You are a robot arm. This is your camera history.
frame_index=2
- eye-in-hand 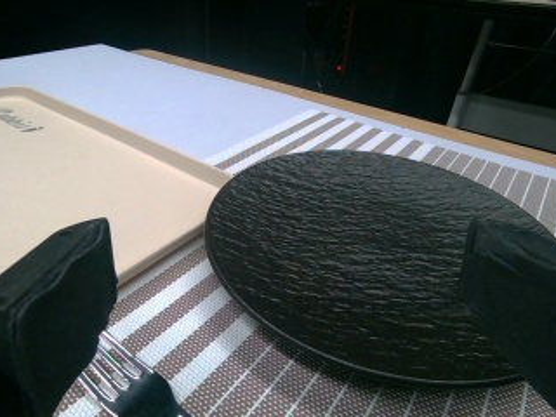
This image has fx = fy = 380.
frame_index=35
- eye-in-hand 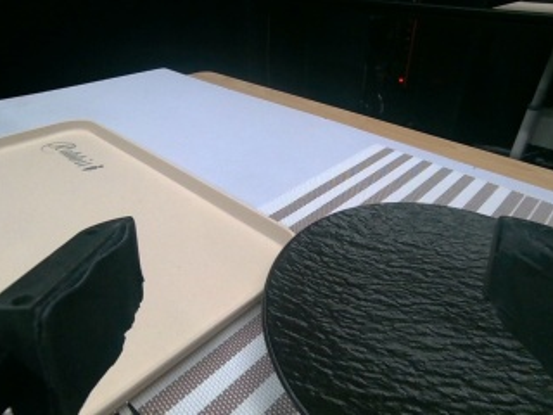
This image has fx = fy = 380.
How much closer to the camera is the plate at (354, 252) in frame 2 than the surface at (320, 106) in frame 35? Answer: 0.362 m
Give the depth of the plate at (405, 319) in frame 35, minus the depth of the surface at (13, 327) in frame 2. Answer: 0.162 m
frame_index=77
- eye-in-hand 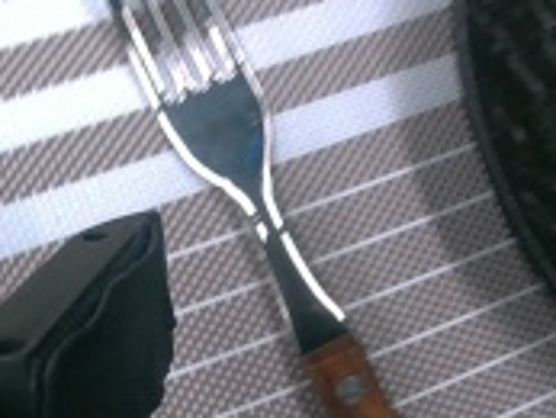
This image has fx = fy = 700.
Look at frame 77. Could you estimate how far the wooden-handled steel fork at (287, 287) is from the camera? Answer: 0.162 m
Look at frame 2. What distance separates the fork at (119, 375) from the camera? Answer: 0.162 m
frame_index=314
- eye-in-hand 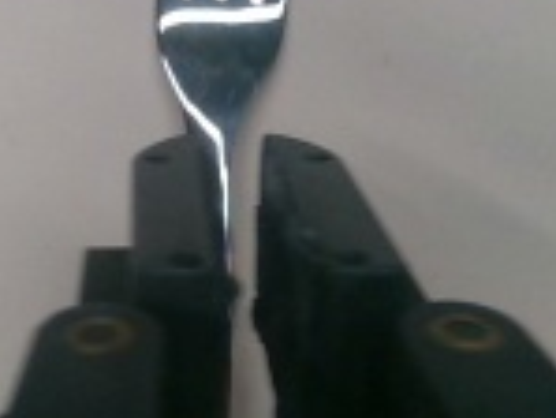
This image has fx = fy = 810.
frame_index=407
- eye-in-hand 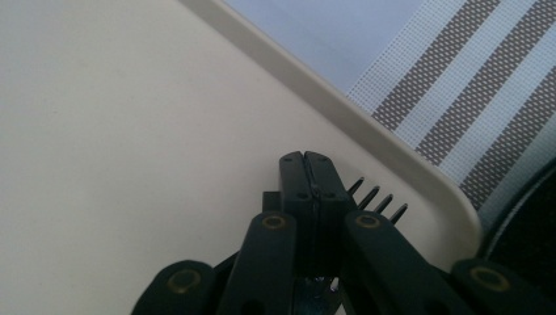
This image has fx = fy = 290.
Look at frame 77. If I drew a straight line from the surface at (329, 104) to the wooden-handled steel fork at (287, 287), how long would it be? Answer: 0.045 m
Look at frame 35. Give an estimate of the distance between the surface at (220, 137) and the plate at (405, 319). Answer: 0.316 m
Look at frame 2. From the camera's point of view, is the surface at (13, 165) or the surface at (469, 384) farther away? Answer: the surface at (13, 165)
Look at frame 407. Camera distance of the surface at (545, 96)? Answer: 0.121 m
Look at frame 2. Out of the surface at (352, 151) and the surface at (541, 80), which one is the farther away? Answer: the surface at (541, 80)
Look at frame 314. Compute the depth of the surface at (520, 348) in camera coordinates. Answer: 0.073 m
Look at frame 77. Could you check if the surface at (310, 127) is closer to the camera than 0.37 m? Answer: yes
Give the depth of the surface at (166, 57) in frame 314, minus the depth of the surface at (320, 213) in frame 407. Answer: 0.077 m
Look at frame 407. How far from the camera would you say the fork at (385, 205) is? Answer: 0.113 m
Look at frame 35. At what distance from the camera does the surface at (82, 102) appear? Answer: 0.557 m
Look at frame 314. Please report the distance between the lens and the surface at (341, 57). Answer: 0.151 m
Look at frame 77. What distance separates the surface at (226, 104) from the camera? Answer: 0.166 m
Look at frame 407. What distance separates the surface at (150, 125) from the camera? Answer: 0.124 m
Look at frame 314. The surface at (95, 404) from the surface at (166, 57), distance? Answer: 0.097 m
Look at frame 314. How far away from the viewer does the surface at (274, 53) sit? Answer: 0.150 m
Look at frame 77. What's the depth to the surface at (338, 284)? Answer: 0.165 m
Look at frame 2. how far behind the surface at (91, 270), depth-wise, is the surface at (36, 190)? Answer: 0.203 m
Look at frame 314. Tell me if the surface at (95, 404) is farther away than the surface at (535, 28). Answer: no
